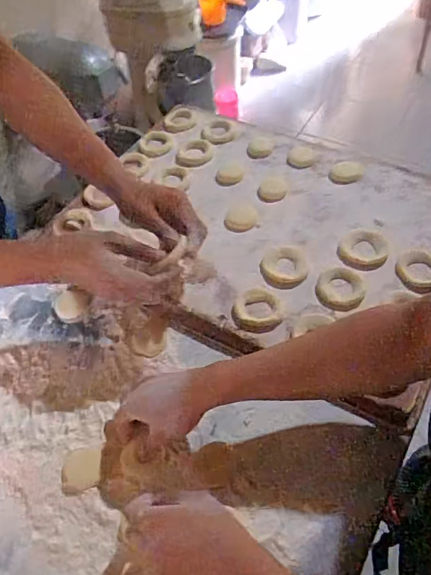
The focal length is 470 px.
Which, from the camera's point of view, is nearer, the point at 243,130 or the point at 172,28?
the point at 243,130

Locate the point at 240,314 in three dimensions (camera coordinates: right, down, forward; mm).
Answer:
(35, 36, 637)

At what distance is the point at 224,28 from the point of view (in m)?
2.594

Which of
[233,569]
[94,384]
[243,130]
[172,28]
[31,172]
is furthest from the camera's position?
[172,28]

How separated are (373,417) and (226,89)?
2.569 metres

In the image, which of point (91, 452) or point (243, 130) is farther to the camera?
point (243, 130)

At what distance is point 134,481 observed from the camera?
530 mm

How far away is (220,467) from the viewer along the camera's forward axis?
0.534 metres

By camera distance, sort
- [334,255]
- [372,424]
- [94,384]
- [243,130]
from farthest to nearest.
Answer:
[243,130]
[334,255]
[94,384]
[372,424]

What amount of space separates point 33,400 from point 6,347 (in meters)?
0.099

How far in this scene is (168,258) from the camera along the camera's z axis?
59.6cm

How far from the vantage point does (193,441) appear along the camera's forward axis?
21.87 inches

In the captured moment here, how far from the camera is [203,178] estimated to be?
0.820 m

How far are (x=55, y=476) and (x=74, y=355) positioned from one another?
0.549 feet

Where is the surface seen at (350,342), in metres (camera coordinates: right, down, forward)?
(0.142, 0.058, 0.493)

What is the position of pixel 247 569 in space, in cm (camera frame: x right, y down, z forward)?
(3.2, 28.1, 46.7)

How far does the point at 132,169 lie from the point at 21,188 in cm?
18.4

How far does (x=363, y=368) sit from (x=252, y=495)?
0.183m

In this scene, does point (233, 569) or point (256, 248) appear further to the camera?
point (256, 248)

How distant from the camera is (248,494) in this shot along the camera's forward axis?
513 millimetres

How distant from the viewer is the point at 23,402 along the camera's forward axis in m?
0.605

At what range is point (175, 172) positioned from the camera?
838 mm

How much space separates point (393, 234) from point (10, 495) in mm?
610
